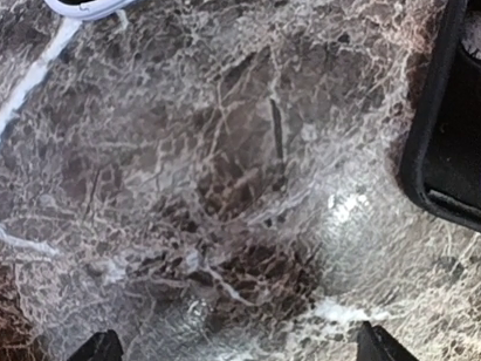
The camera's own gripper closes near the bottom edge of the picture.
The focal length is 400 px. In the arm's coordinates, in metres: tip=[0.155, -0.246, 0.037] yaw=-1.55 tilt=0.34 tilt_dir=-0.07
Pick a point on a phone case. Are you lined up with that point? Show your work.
Phone case: pixel (446, 148)
Going straight down, the gripper lands at: (236, 303)
Gap right in the image ≈ 0.065 m
Gap up in the image ≈ 0.049 m
Image right, in the arm's axes = (cos(yaw), sin(yaw)) = (cos(-1.55), sin(-1.55)) = (0.021, -1.000)
Image up, in the arm's axes = (-sin(yaw), cos(yaw)) = (1.000, 0.021)
Move = gap right × image right + gap up × image up = 0.065 × (0.021, -1.000) + 0.049 × (1.000, 0.021) = (0.050, -0.064) m
Target = tip + move = (0.155, -0.246) + (0.050, -0.064) = (0.205, -0.310) m
Distance to move = √(0.050² + (-0.064)²) = 0.081 m
Lined up (within 0.02 m)? 0.081 ≥ 0.02, so no
